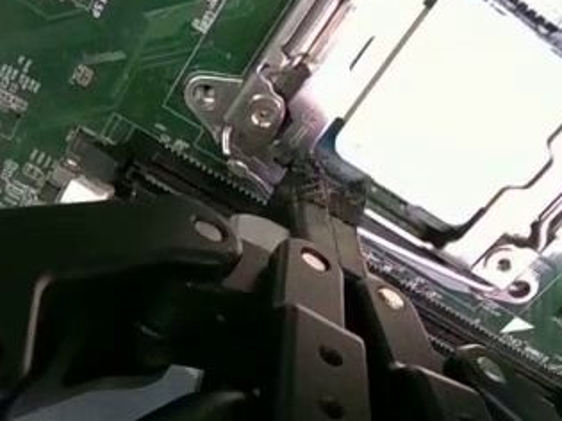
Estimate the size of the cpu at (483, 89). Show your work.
Real size ≈ 4.3 cm
Endpoints: (403, 197), (528, 30)
Size in pixels = √((528 − 403)² + (197 − 30)²) = 209 px
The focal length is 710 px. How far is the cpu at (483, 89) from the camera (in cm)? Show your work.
Depth = focal length × real size ÷ size in pixels = 710 × 4.3 ÷ 209 = 14.6 cm
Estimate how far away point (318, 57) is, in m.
0.15
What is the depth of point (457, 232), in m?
0.17
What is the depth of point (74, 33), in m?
0.15
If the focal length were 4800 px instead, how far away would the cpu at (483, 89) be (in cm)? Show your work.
Depth = focal length × real size ÷ size in pixels = 4800 × 4.3 ÷ 209 = 98.8 cm
